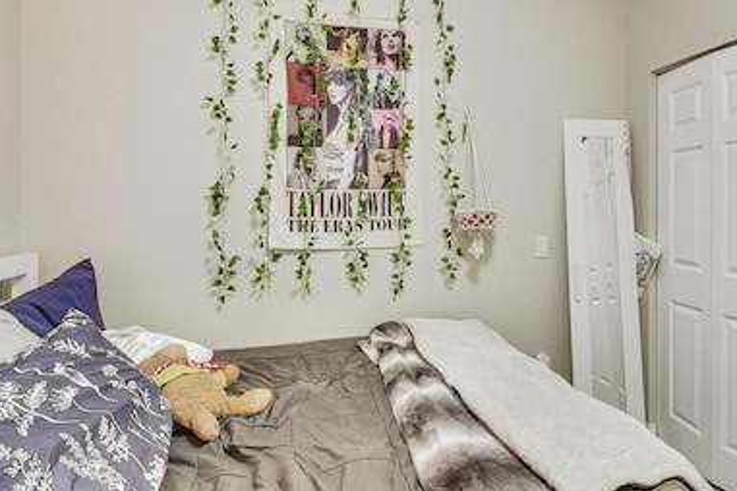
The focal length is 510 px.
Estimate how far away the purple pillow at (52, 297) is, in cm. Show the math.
Edge pixels: (0, 306), (97, 290)
Physical size ≈ 32.6 cm
Size in pixels = sqrt((97 - 0)^2 + (306 - 290)^2) = 98 px
Distance = focal length * physical size / size in pixels = 510 * 32.6 / 98 = 169.7 cm
